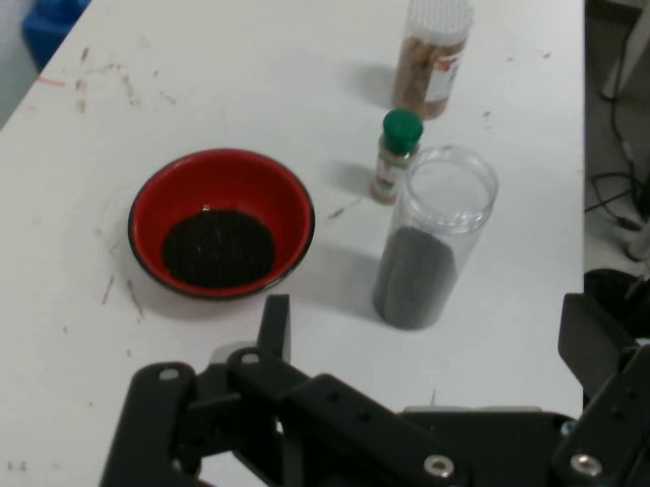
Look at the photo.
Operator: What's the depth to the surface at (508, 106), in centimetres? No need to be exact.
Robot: approx. 70 centimetres
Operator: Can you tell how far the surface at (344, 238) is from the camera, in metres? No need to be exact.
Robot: approx. 0.59 metres
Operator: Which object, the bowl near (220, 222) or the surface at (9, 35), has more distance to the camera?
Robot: the surface at (9, 35)
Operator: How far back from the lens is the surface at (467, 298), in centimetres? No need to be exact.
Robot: approx. 56 centimetres
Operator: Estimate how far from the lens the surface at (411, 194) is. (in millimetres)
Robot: approx. 400 millimetres
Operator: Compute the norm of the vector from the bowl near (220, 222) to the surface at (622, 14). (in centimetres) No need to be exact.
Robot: approx. 149 centimetres
